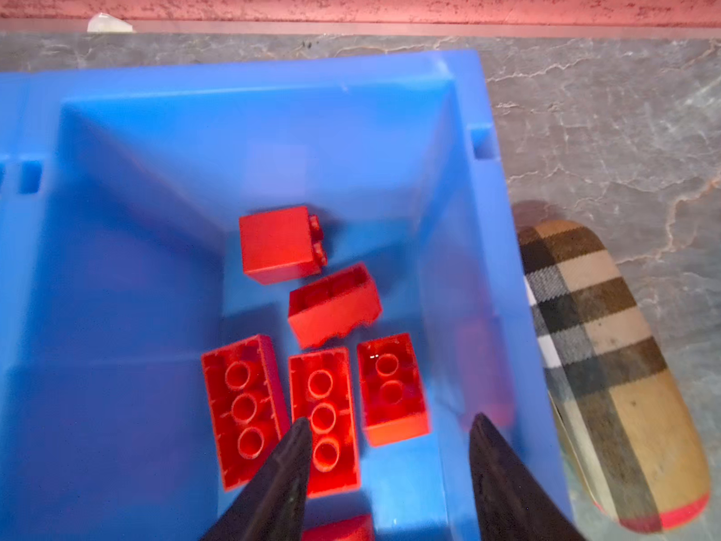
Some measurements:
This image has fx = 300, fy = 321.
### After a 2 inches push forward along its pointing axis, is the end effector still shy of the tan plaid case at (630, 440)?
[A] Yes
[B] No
B

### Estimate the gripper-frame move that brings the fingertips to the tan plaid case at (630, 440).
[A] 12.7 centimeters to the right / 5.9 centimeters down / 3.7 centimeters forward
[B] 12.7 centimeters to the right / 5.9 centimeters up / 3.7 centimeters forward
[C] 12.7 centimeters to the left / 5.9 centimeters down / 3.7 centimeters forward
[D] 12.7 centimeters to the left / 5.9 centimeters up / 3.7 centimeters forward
A

